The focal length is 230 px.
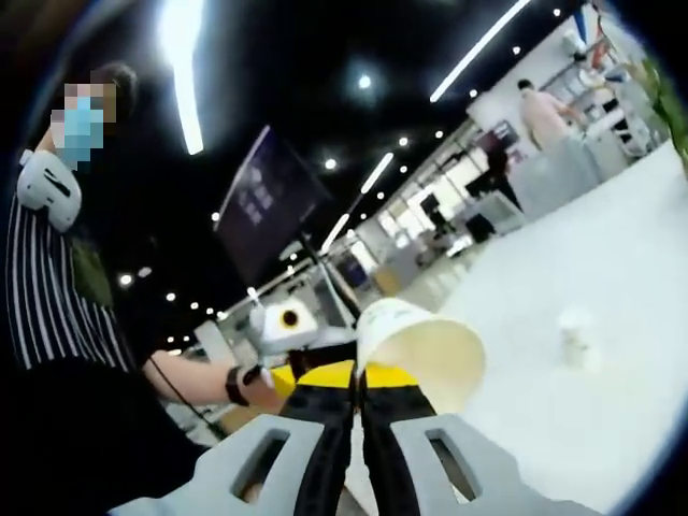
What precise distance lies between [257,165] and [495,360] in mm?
856

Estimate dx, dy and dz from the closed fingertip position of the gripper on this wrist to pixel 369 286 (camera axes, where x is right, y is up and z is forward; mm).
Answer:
(339, -568, 5689)

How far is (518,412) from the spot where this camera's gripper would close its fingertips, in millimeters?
298

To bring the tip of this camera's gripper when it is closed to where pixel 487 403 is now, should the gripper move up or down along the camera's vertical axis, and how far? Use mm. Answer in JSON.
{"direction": "down", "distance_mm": 183}

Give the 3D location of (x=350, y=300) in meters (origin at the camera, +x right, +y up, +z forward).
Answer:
(-0.017, -0.145, 0.854)

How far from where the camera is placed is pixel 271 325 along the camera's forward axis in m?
0.272

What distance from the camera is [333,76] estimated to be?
6.569 feet

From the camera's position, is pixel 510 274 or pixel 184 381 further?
pixel 510 274

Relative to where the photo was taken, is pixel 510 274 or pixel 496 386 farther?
pixel 510 274

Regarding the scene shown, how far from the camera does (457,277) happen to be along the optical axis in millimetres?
3653

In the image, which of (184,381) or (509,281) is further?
(509,281)

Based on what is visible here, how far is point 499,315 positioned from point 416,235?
506.8 cm

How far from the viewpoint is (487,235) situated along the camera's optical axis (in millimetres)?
3876

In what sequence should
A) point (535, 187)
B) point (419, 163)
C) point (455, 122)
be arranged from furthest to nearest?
1. point (419, 163)
2. point (455, 122)
3. point (535, 187)

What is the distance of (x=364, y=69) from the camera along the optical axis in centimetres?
207.3

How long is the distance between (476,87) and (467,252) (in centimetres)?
364.4

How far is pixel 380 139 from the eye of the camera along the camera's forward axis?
3692 millimetres

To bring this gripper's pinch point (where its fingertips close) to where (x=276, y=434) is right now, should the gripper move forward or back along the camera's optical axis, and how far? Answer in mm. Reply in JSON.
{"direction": "back", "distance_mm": 79}

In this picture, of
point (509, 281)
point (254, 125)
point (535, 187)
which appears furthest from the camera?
point (254, 125)

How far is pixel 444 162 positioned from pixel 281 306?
585.0cm

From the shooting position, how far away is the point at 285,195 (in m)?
0.660

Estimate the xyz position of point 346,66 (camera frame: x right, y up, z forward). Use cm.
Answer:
(-10.3, 226.3, 191.3)

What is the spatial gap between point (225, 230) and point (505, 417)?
107.4 centimetres

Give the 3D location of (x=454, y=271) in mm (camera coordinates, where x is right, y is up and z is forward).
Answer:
(1864, -177, 4048)

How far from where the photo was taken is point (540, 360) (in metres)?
0.269

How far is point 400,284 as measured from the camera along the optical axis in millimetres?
5292

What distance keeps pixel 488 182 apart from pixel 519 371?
5.045 metres
